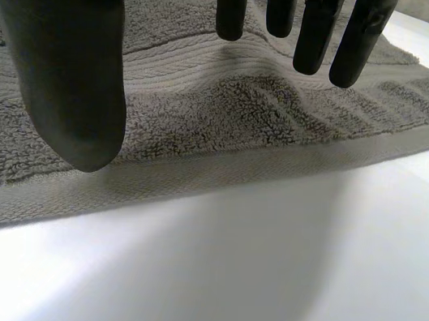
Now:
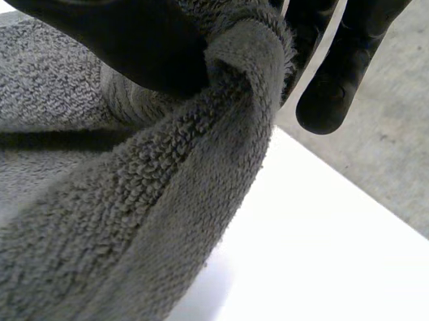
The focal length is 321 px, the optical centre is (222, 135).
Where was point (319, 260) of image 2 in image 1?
out of view
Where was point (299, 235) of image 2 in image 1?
out of view
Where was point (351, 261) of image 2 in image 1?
out of view
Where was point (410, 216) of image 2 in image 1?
out of view
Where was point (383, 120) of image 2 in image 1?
out of view
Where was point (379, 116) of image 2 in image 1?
out of view
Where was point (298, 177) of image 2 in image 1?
out of view
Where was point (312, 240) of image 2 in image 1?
out of view
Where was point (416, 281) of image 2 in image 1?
out of view
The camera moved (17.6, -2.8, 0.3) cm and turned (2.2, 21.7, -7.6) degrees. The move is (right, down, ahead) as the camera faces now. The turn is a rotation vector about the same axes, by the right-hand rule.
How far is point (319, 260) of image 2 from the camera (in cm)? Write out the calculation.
Match in image 1: out of view, so can't triangulate
Depth by eye ≈ 39.9 cm
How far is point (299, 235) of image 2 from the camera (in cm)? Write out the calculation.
Match in image 1: out of view, so can't triangulate
Depth by eye ≈ 41.8 cm
